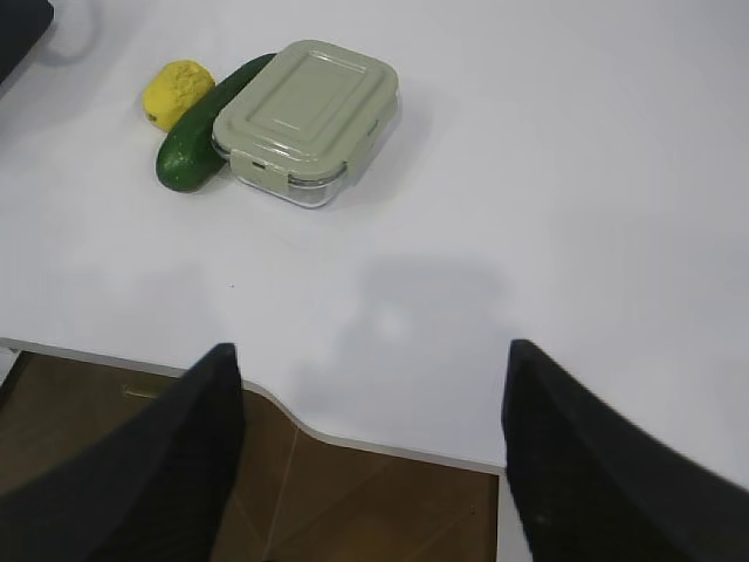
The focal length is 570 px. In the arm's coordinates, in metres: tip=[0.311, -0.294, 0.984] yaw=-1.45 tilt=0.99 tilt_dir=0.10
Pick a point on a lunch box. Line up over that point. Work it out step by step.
Lunch box: at (307, 116)
Where the gripper would land: (350, 530)
Error right in the picture ≈ -0.032 m
Error up in the picture ≈ 0.264 m
Picture right, in the arm's axes = (cos(yaw), sin(yaw)) = (cos(-1.45), sin(-1.45)) = (0.121, -0.993)
Picture up, in the arm's axes = (-sin(yaw), cos(yaw)) = (0.993, 0.121)
Move = error right × picture right + error up × picture up = -0.032 × (0.121, -0.993) + 0.264 × (0.993, 0.121) = (0.258, 0.064) m
Goal = tip + move = (0.311, -0.294) + (0.258, 0.064) = (0.569, -0.230) m
Distance to move = √(0.258² + 0.064²) = 0.266 m
Lined up already (within 0.02 m)? 0.266 ≥ 0.02, so no
